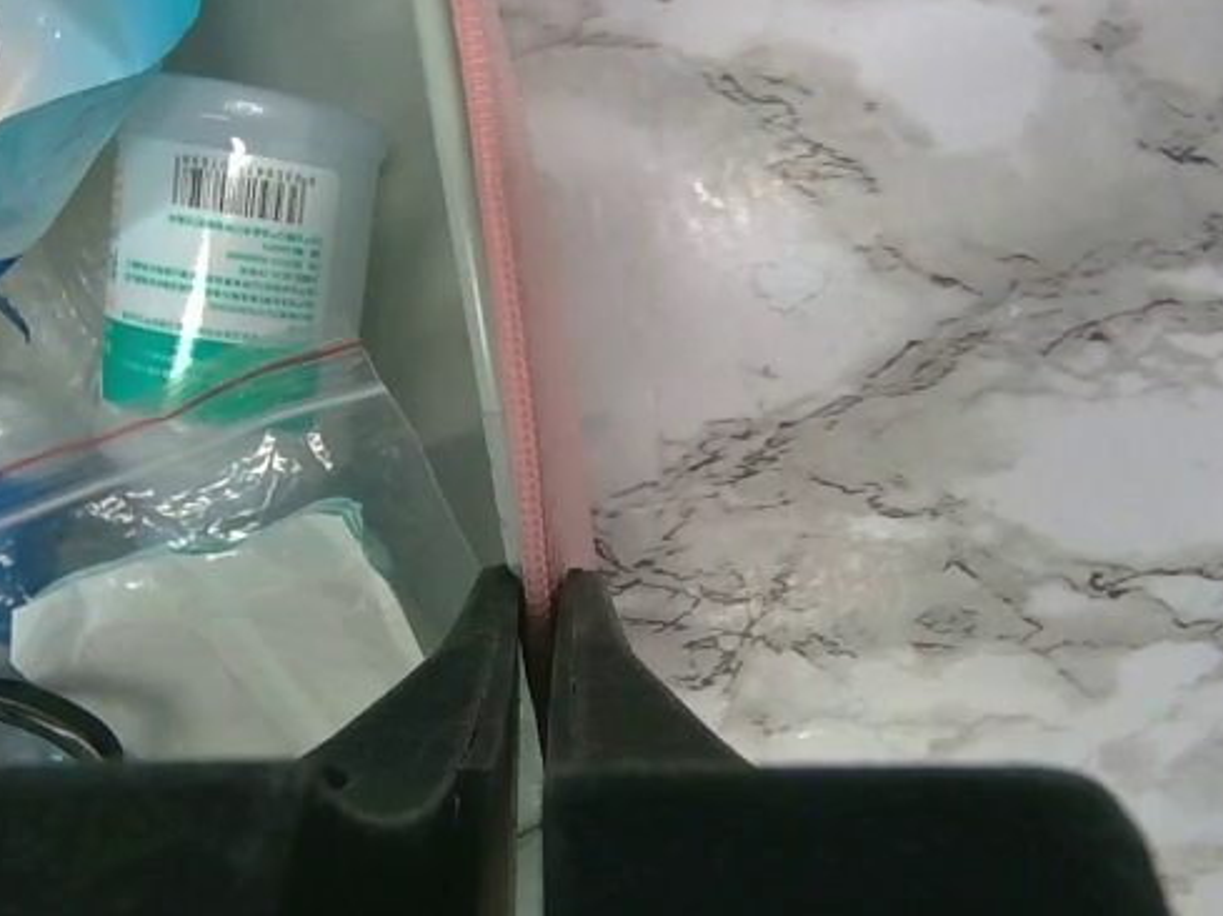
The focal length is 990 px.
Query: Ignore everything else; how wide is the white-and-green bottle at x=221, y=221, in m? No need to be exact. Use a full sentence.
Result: Measured across, the white-and-green bottle at x=221, y=221 comes to 0.04 m.
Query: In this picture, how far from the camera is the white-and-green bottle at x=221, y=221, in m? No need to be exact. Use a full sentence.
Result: In camera coordinates, the white-and-green bottle at x=221, y=221 has a depth of 0.16 m.
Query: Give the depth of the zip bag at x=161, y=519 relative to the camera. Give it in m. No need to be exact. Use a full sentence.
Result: Relative to the camera, the zip bag at x=161, y=519 sits at a depth of 0.17 m.
